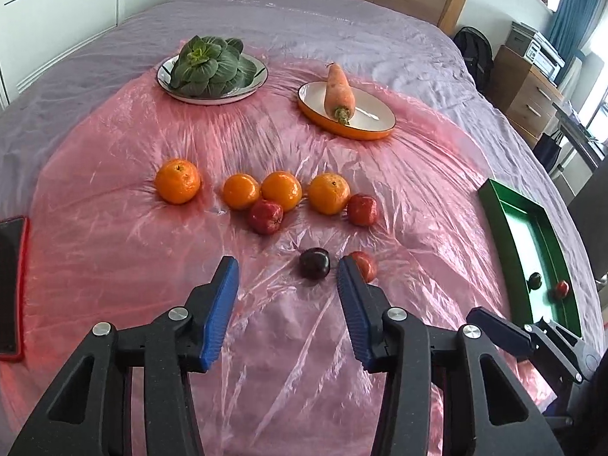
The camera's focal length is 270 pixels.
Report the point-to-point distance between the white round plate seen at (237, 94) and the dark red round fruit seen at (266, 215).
21.8 cm
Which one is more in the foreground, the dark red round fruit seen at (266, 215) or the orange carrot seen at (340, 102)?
The dark red round fruit is the nearer one.
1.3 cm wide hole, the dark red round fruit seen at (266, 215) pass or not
no
